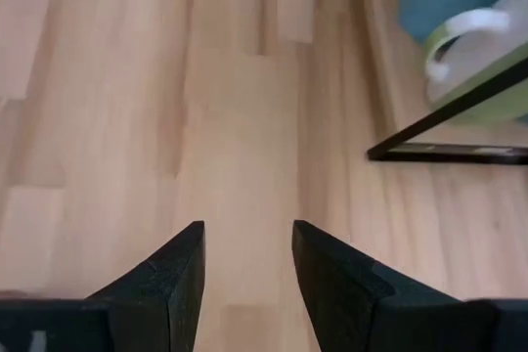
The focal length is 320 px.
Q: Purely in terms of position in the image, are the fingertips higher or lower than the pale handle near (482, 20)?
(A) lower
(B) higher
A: A
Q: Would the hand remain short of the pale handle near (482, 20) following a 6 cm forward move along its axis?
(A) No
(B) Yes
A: B
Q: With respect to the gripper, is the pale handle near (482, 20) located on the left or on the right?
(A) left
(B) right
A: B
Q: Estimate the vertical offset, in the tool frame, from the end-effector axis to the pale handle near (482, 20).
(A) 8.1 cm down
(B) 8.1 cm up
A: B
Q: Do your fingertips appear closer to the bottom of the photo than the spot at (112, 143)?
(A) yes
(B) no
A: A
